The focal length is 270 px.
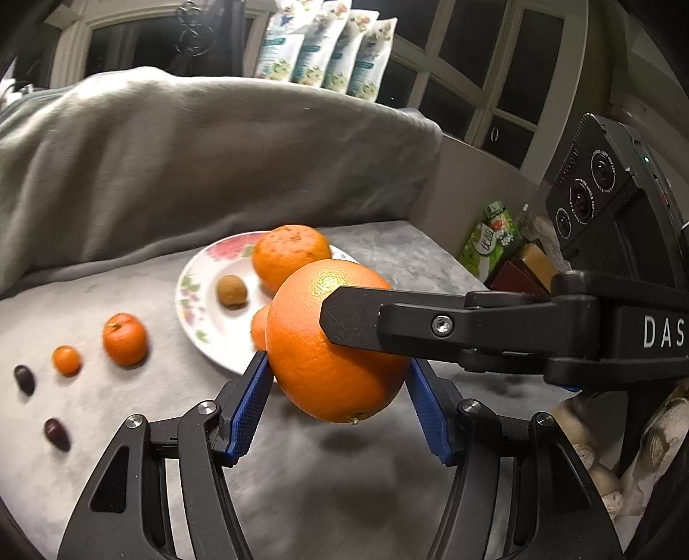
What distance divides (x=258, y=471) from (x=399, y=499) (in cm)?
9.4

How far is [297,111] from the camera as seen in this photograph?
25.1 centimetres

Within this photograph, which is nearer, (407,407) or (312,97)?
(407,407)

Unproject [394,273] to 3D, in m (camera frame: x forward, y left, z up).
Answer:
(0.332, -0.071, 0.016)

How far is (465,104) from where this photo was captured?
1344 millimetres

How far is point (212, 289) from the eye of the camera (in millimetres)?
220

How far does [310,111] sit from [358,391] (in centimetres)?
29.7

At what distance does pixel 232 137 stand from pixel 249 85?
0.201 ft

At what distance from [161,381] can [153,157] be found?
205 millimetres

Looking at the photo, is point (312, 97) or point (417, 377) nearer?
point (417, 377)

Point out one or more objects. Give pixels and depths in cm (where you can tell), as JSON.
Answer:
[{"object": "heaped grey blanket", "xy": [194, 164], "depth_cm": 22.2}, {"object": "small brown fruit", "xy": [231, 292], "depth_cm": 21.5}, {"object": "tiny orange fruit", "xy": [67, 360]}, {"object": "large orange", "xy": [319, 336]}, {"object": "half-hidden tangerine", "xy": [259, 328]}, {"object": "flowered plate", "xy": [203, 310], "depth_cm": 19.4}]

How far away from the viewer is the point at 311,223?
1.225 feet

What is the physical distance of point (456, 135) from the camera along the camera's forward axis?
4.951ft

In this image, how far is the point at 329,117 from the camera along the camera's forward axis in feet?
0.907

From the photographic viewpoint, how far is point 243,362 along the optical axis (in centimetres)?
16.7

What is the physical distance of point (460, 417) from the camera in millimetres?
71

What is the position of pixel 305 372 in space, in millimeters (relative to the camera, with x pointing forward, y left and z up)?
(91, 12, -31)

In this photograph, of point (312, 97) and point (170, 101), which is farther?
point (312, 97)
